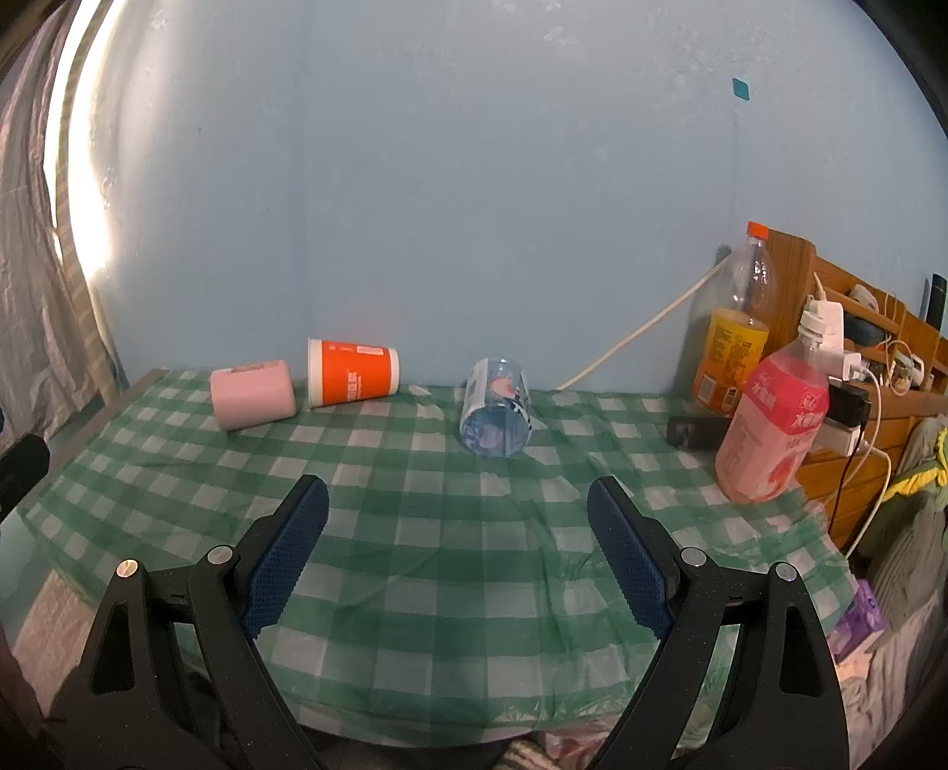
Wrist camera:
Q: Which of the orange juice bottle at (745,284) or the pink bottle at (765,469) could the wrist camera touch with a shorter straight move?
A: the pink bottle
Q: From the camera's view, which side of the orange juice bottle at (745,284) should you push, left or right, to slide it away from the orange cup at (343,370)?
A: left
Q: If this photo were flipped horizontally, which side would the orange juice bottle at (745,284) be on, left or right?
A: left
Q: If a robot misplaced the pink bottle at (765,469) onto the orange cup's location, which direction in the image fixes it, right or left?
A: right
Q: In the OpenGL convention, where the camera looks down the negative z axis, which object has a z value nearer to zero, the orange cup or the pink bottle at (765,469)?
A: the pink bottle
